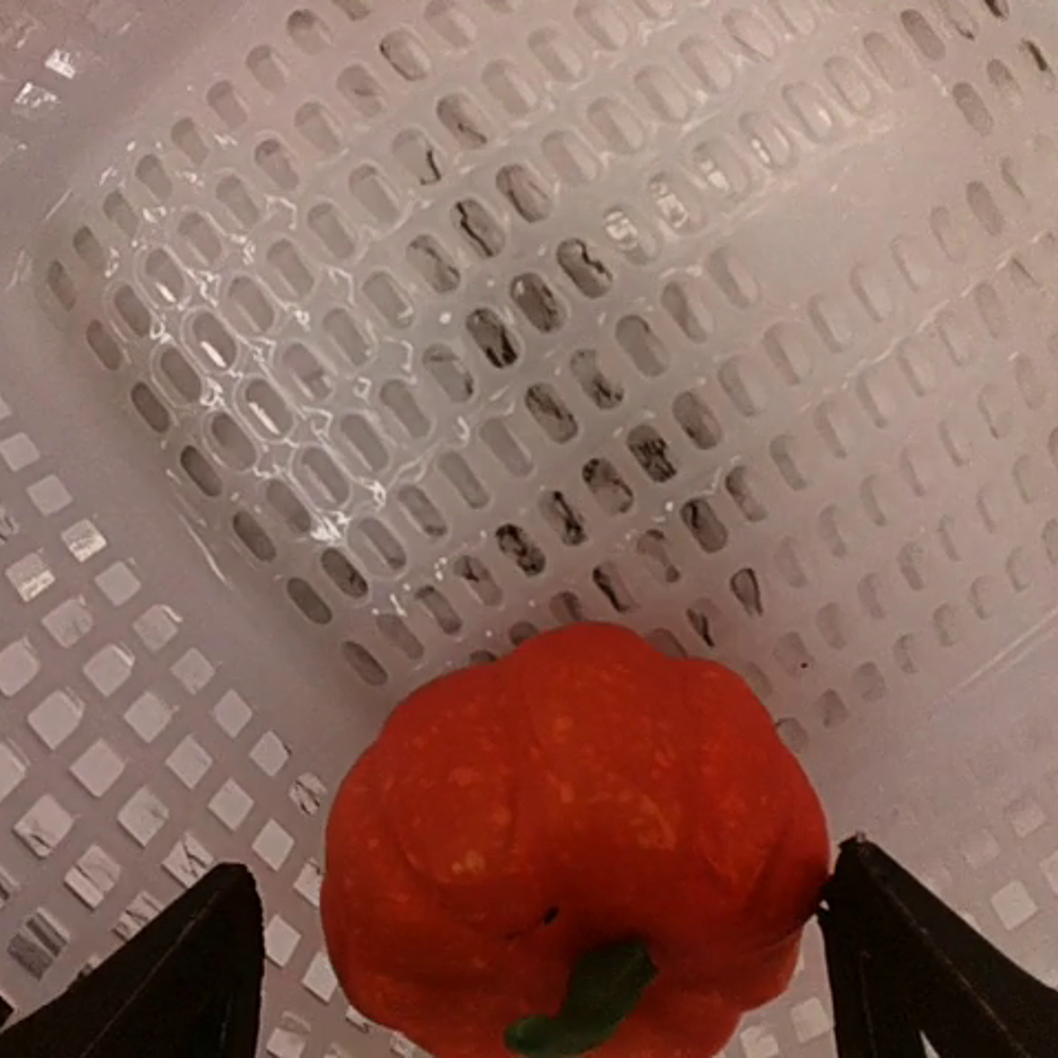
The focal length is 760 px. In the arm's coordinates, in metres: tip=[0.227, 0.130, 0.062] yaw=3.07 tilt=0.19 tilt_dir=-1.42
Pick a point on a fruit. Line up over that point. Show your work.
Fruit: at (571, 838)
Spot straight below the gripper: (539, 907)
Gap right in the image ≈ 0.005 m
Gap up in the image ≈ 0.019 m
Image right, in the arm's axes = (cos(yaw), sin(yaw)) = (cos(3.07), sin(3.07)) = (-0.997, 0.072)
Image up, in the arm's axes = (-sin(yaw), cos(yaw)) = (-0.072, -0.997)
Move = gap right × image right + gap up × image up = 0.005 × (-0.997, 0.072) + 0.019 × (-0.072, -0.997) = (-0.006, -0.019) m
New position = tip + move = (0.227, 0.130) + (-0.006, -0.019) = (0.221, 0.111) m
Distance to move = √((-0.006)² + (-0.019)²) = 0.01992 m
Lined up before the move (within 0.02 m)? 0.01992 < 0.02, so yes
